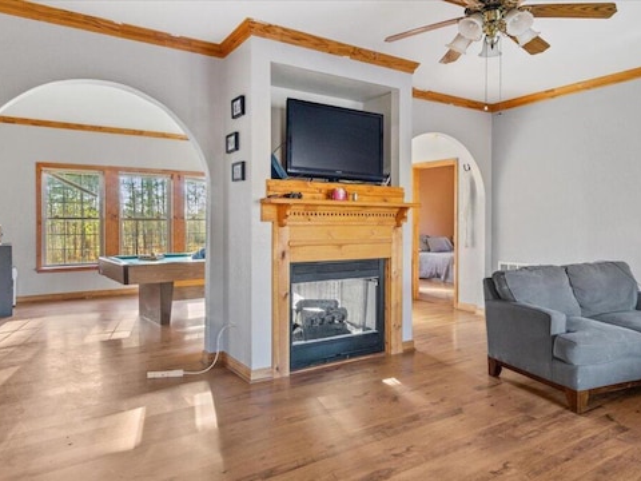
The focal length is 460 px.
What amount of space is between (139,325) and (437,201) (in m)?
7.36

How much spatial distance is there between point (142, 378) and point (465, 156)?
14.8ft

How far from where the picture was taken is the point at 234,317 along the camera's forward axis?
151 inches

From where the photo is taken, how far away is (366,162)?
13.6ft

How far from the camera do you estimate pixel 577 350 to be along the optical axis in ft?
9.17

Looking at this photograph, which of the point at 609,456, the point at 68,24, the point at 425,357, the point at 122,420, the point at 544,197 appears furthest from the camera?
the point at 544,197

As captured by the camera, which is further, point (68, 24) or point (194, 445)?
point (68, 24)

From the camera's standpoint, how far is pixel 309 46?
12.2 ft

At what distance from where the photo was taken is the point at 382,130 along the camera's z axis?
4274 mm

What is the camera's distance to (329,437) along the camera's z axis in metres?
2.54

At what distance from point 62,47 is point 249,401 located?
283cm

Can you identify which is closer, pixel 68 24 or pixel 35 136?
pixel 68 24

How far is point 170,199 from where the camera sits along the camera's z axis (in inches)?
316

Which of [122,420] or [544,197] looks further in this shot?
[544,197]

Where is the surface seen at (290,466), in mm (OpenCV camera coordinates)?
(-143, 1097, 2245)

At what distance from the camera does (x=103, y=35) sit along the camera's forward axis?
351 centimetres

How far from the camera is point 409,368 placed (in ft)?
12.3

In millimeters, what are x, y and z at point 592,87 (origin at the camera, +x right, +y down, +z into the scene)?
(2871, -1614, 4768)

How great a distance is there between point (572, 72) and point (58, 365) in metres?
5.43

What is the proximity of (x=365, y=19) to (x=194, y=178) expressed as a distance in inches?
214

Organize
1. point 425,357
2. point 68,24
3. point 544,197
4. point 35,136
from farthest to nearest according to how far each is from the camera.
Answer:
point 35,136, point 544,197, point 425,357, point 68,24

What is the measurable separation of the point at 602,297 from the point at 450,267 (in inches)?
191

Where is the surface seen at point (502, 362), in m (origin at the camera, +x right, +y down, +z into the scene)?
(1.38, 0.92, 3.43)
